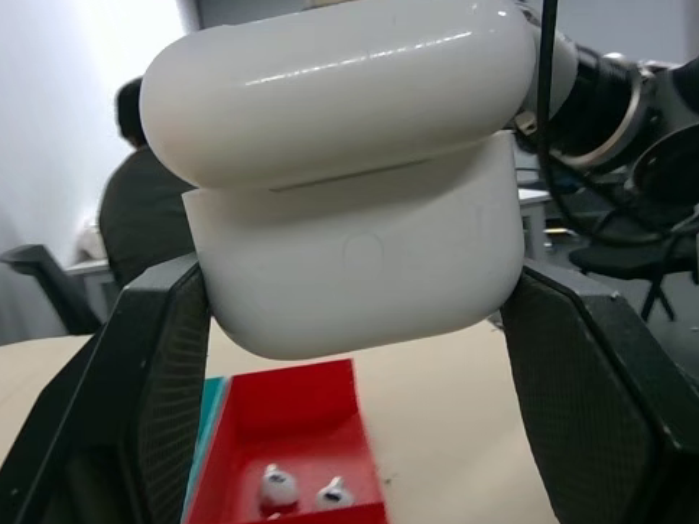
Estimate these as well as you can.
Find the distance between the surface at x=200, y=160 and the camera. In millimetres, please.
75 millimetres
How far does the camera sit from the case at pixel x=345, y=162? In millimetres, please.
77 millimetres
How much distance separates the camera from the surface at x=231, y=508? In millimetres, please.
288 millimetres
